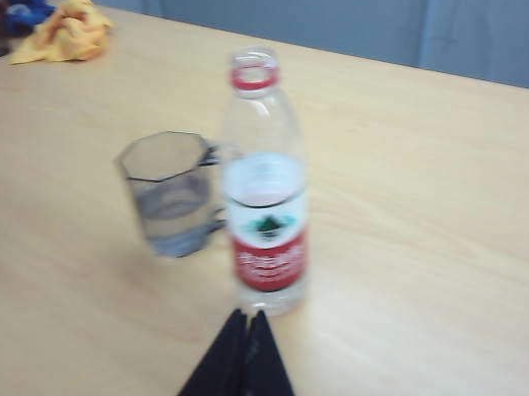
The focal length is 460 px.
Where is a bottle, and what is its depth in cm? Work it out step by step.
Pixel: (262, 154)
Endpoints: (221, 182), (304, 179)
Span in pixels = sqrt((304 - 221)**2 + (182 - 179)**2) = 83 px
Physical span ~ 5.9 cm
Depth = focal length * physical span / span in pixels = 460 * 5.9 / 83 = 32.7 cm
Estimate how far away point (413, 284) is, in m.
0.415
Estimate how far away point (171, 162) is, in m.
0.456
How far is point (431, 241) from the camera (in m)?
0.457
